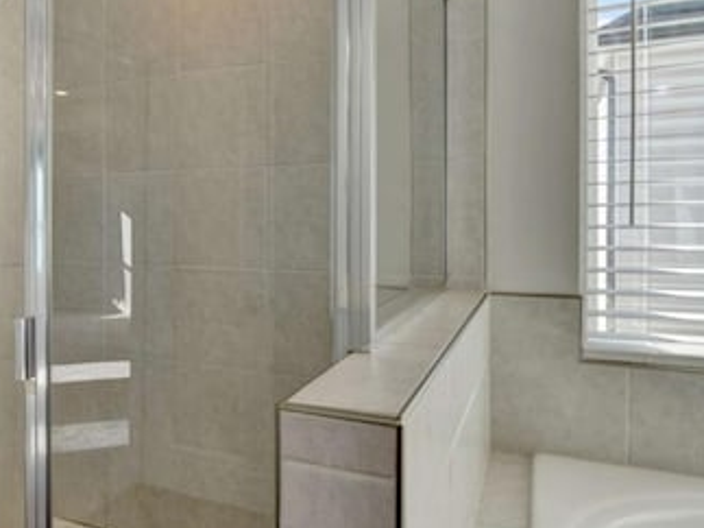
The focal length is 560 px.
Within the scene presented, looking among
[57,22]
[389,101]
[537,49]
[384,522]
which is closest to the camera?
[384,522]

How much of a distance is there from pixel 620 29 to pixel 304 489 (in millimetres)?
1284

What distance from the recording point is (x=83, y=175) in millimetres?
1403

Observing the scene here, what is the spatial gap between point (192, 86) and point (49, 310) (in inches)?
28.2

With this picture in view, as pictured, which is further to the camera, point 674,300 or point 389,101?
point 674,300

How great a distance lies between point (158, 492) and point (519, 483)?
99cm

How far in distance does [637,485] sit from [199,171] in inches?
51.8

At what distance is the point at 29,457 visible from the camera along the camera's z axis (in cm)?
118

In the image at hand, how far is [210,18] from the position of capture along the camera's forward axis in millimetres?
1498

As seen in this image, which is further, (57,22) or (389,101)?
(57,22)

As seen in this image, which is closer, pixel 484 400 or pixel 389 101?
pixel 389 101

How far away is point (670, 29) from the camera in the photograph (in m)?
1.31

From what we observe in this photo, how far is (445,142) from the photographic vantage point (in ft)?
5.02

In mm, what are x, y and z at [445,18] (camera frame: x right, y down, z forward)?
(250, -678, 1517)

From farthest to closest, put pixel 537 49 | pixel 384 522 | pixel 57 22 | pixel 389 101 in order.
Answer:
1. pixel 537 49
2. pixel 57 22
3. pixel 389 101
4. pixel 384 522

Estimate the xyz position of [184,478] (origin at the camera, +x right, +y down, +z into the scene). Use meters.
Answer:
(-0.49, 0.61, 1.59)

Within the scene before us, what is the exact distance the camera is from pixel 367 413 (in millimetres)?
579

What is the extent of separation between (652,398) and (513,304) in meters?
0.37

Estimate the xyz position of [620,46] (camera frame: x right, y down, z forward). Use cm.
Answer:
(63, -52, 135)

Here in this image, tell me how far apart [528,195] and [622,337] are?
0.41 m

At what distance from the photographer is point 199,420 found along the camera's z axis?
5.15ft

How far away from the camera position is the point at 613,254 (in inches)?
54.8

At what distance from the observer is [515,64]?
1.48 meters
